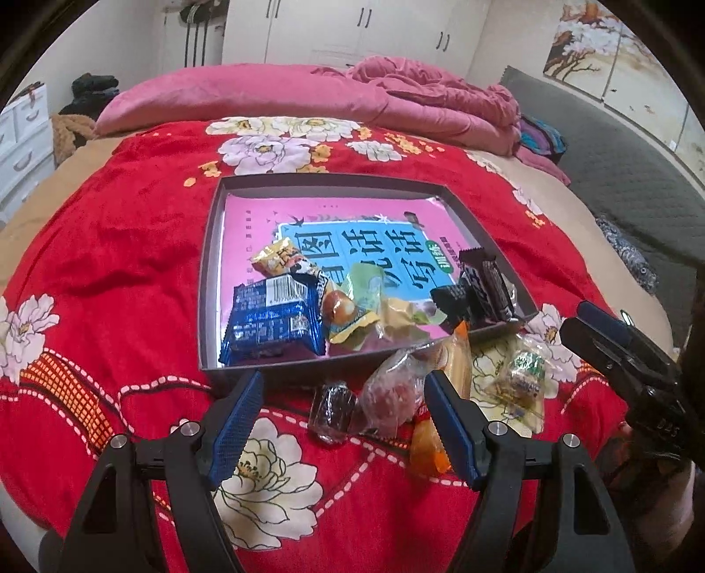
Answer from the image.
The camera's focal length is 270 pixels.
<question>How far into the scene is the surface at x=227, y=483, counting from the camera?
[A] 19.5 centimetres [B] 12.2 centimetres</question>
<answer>B</answer>
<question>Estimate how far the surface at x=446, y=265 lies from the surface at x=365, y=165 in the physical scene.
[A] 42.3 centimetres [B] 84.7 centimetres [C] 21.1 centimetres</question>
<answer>C</answer>
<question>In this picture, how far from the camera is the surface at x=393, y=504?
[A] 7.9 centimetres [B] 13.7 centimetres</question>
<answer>B</answer>
